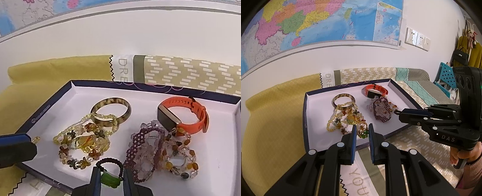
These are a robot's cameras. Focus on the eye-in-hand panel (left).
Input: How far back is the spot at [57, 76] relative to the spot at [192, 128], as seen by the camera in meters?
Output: 0.246
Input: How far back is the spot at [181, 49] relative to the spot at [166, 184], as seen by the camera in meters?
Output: 0.148
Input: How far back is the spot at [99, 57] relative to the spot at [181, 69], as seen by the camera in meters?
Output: 0.075
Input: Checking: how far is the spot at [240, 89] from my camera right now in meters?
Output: 0.266
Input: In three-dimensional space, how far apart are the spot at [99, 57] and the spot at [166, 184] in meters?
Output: 0.295
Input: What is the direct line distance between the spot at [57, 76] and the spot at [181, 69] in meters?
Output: 0.308
